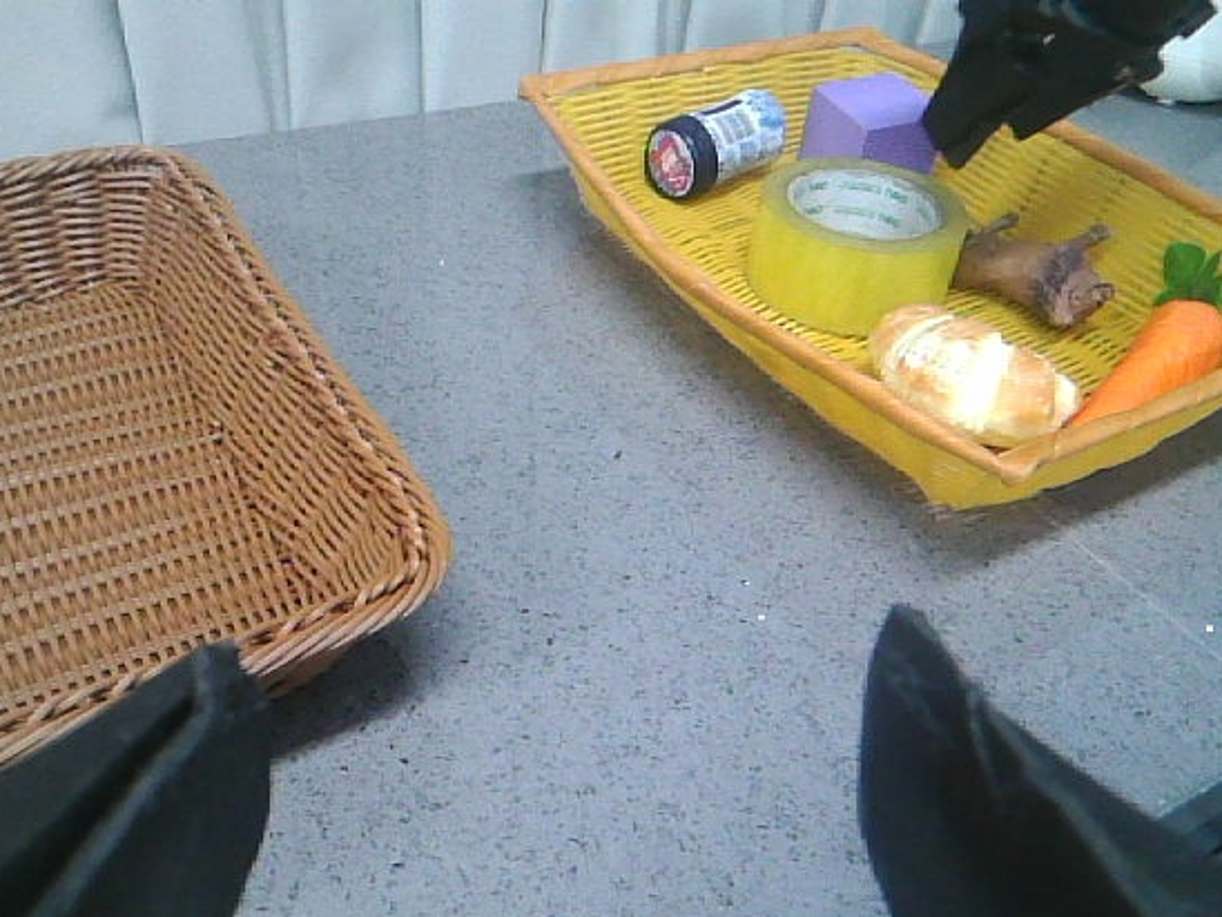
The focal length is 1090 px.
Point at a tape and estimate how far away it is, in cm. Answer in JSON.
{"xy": [855, 239], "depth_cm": 54.7}
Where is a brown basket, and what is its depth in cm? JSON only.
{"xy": [132, 462], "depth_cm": 44.7}
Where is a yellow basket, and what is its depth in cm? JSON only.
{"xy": [1064, 179], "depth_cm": 64.1}
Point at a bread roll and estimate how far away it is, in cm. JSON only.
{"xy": [951, 367], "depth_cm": 47.1}
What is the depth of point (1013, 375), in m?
0.471
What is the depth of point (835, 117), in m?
0.652
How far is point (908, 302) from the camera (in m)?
0.561
